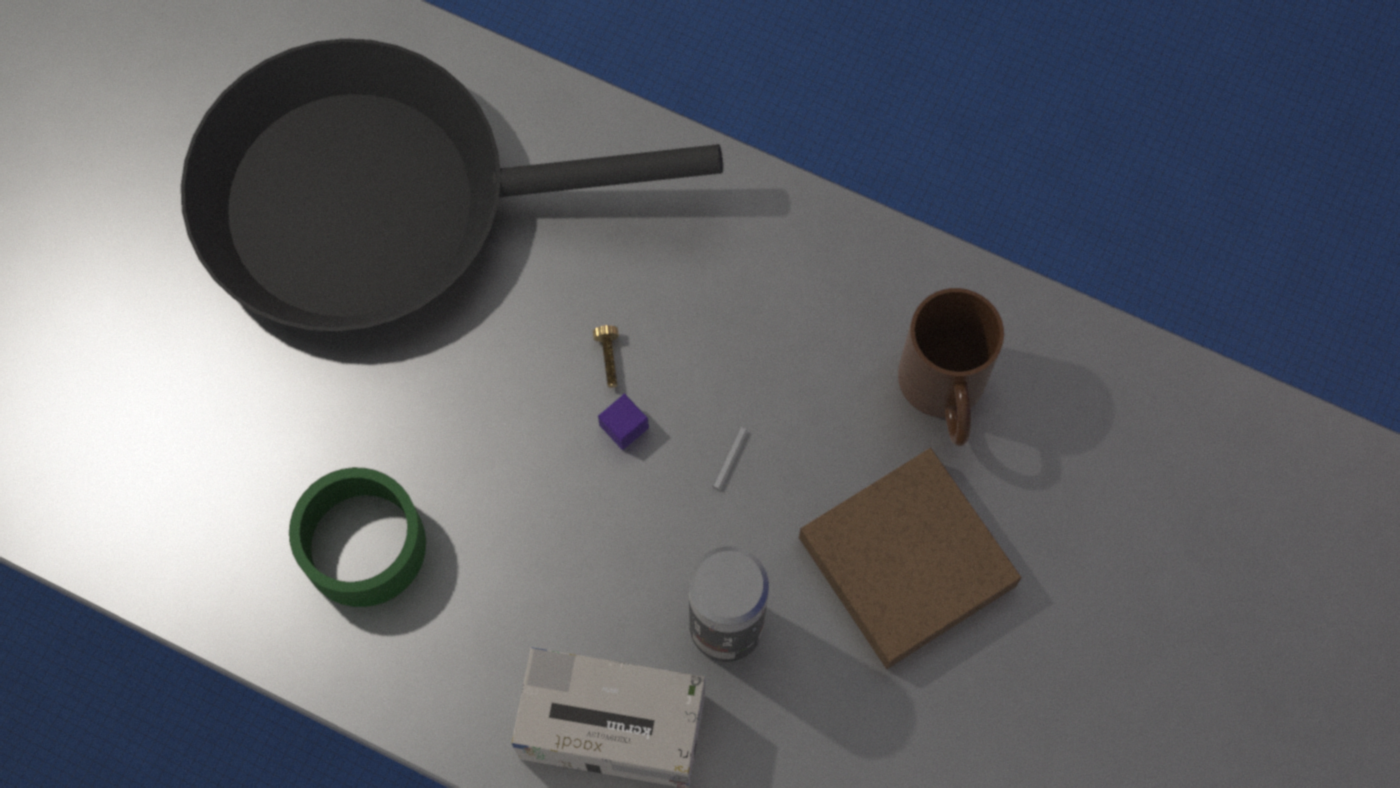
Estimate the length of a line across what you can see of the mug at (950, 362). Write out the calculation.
Physical size ≈ 6.4 cm
Endpoints: (904, 346), (989, 377)
Apparent size = √((989 - 904)² + (377 - 346)²) = 90 px
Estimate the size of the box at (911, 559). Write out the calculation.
Physical size ≈ 11.7 cm
Endpoints: (864, 489), (955, 625)
Apparent size = √((955 - 864)² + (625 - 489)²) = 164 px
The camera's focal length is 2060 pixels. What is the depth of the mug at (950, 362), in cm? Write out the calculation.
Depth = focal length × physical size / apparent size = 2060 × 6.4 / 90 = 146.5 cm
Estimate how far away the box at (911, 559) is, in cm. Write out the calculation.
Depth = focal length × physical size / apparent size = 2060 × 11.7 / 164 = 147.0 cm
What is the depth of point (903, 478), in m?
1.49
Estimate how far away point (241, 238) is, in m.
1.57
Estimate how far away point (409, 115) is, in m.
1.61
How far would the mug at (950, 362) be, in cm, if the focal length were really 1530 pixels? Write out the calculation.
Depth = focal length × physical size / apparent size = 1530 × 6.4 / 90 = 108.8 cm
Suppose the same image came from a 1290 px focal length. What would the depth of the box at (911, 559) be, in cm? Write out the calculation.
Depth = focal length × physical size / apparent size = 1290 × 11.7 / 164 = 92.0 cm
